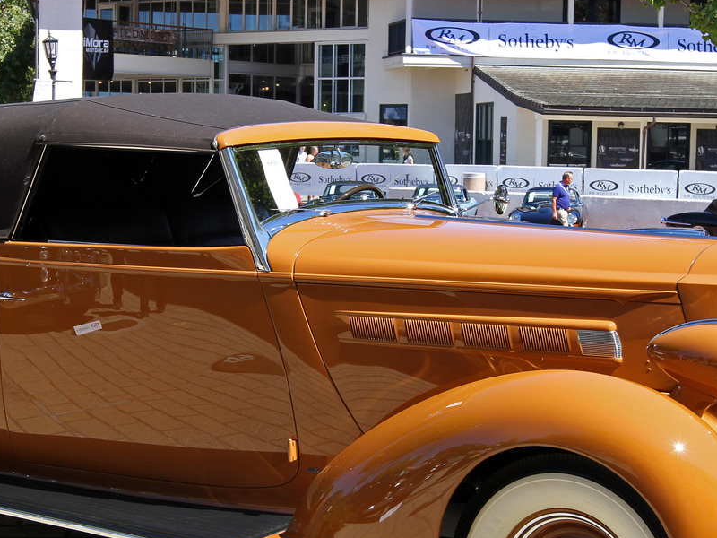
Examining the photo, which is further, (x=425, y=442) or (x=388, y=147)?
(x=388, y=147)

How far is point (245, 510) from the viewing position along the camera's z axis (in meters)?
3.93

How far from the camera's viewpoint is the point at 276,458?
384 centimetres

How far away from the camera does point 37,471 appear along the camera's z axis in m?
4.38

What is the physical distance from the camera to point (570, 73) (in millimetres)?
35531

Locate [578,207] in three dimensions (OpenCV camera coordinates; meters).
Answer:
(4.39, -1.22, 22.44)

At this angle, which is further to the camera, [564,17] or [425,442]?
[564,17]

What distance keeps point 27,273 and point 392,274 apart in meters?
1.50

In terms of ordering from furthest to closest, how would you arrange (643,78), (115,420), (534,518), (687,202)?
(643,78)
(687,202)
(115,420)
(534,518)

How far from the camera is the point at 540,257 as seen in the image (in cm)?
352

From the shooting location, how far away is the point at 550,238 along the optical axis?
3.70m

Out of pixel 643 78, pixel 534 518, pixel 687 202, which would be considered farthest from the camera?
pixel 643 78

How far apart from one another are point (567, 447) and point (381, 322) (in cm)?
81

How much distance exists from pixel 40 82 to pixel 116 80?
9086mm

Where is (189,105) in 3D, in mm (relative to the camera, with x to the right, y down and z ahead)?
(-665, -643, 4450)

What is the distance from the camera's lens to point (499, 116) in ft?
112

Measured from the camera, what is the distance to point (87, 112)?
14.2 feet

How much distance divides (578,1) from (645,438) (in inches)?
1437

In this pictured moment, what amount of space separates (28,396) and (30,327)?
0.89 feet

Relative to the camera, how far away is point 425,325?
3.58m

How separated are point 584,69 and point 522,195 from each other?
11.4m

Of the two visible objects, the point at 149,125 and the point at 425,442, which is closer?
the point at 425,442

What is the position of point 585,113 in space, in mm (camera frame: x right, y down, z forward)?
(6388, -4361, 31735)
